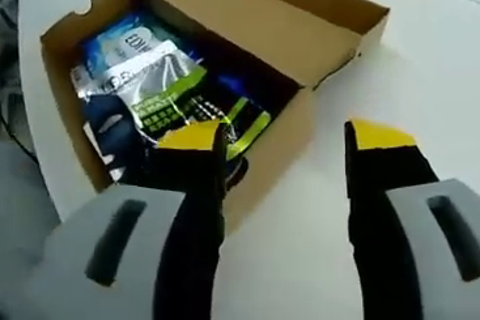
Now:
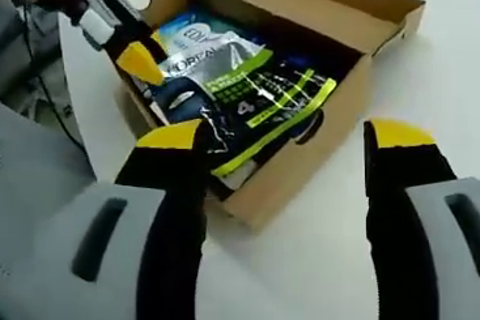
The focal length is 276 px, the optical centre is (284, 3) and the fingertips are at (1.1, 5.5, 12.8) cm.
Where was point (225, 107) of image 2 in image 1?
[151, 136]
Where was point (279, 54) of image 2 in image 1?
[212, 73]
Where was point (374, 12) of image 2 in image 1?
[333, 19]
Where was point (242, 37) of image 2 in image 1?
[179, 48]
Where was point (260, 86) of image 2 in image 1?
[189, 114]
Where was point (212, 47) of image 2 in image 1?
[148, 60]
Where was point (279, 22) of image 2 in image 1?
[214, 38]
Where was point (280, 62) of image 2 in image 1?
[213, 84]
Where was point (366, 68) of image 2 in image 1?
[307, 101]
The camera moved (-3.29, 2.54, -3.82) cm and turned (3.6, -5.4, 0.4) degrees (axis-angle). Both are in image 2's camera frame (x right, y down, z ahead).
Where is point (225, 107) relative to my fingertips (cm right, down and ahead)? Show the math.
Same point in image 1: (151, 136)
Lens distortion: too large to triangulate
Depth ≈ 20.7 cm
Right of the camera ≈ -4.7 cm
Down from the camera ≈ 8.4 cm
Offset = (right, down, depth) - fingertips = (-4.7, 8.4, 20.7) - (1.1, 5.5, 12.8) = (-5.8, 2.9, 7.9) cm
Between the fingers? no
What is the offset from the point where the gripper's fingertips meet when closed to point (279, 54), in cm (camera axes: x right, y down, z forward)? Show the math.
Same point in image 1: (212, 73)
Lens distortion: small
Without the rotation = (212, 73) rotated by (-3.6, 5.4, -0.4) degrees = (239, 91)
Shift in x = 239 - 279 = -40 px
Pixels from centre = 239 - 284 = -45 px
Depth = (focal length × move right - pixels from centre × move ahead) / shift = (276 × (-3.29) - (-45) × (-3.82)) / (-40) = (-908.04 - 171.9) / (-40) = -1079.94 / (-40) = 27.0 cm
Right of the camera = (x - centre x) × depth / focal length = (279 - 284) × 27.0 / 276 = -0.5 cm
Down from the camera = (y - centre y) × depth / focal length = (54 - 3) × 27.0 / 276 = 5.0 cm
Offset = (right, down, depth) - fingertips = (-0.5, 5.0, 27.0) - (1.1, 5.5, 12.8) = (-1.6, -0.5, 14.2) cm
Between the fingers? no
